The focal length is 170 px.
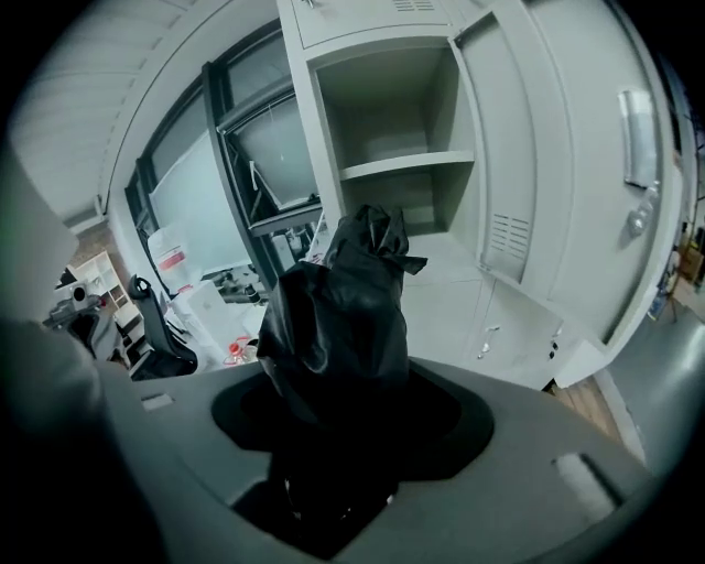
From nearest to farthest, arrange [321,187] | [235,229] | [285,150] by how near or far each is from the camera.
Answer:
[321,187], [285,150], [235,229]

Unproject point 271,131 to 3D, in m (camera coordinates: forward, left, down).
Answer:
(0.850, 0.556, -1.000)

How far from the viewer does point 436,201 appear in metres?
0.520

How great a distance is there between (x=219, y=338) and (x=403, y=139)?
1.583 metres

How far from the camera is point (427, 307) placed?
342 mm

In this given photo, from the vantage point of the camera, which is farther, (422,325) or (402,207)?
(402,207)

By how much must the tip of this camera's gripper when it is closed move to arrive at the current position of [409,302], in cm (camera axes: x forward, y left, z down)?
(23.7, -12.7, -0.1)

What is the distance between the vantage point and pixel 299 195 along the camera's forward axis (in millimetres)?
1176

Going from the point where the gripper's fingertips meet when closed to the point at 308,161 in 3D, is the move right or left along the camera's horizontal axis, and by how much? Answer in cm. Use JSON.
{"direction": "left", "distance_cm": 29.3}

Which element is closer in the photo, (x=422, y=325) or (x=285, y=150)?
(x=422, y=325)

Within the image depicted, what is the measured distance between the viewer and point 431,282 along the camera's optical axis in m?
0.312

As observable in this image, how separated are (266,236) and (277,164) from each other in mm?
563

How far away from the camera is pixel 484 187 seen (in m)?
0.208

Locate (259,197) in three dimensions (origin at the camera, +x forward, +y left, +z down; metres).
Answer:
(1.153, 0.747, -0.641)

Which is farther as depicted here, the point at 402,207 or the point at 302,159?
the point at 302,159

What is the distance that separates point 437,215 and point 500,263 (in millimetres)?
382

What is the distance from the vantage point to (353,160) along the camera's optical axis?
560 millimetres

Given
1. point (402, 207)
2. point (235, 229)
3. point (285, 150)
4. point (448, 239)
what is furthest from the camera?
point (235, 229)

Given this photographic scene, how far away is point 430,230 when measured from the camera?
0.511m

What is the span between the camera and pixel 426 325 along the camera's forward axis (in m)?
0.367

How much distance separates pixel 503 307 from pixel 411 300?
0.228 metres

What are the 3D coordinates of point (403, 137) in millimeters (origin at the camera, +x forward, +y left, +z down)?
(482, -183, -509)

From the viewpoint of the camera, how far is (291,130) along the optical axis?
0.844m

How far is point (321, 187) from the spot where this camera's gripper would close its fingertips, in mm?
263

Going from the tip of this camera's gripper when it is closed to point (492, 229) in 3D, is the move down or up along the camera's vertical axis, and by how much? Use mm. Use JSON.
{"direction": "up", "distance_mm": 136}

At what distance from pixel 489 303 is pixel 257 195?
152.1 cm

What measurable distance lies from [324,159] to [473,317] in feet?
1.459
